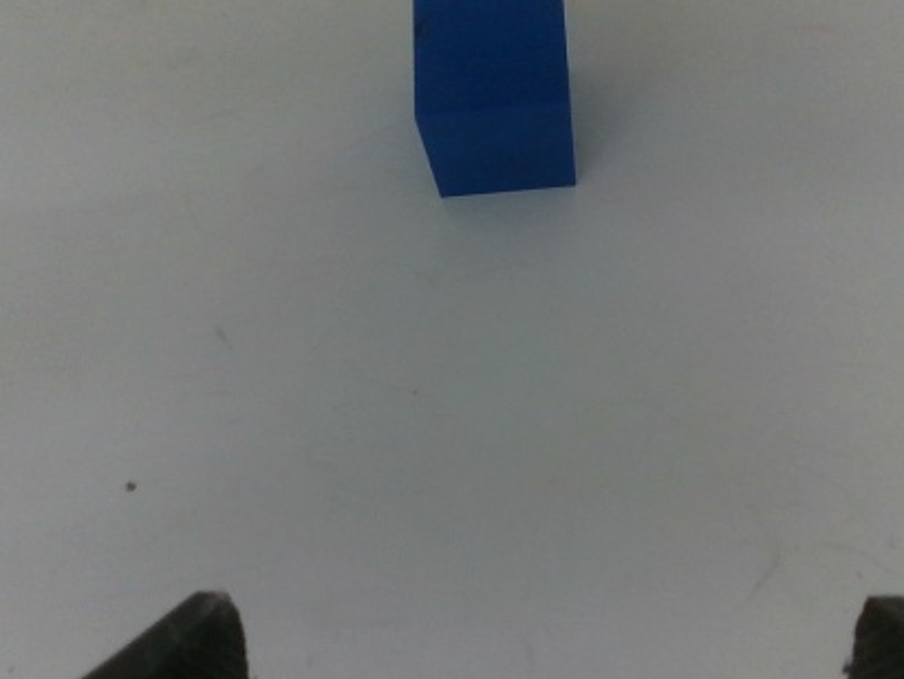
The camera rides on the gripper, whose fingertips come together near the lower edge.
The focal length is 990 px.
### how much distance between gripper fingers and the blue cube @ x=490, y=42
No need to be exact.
around 25 cm

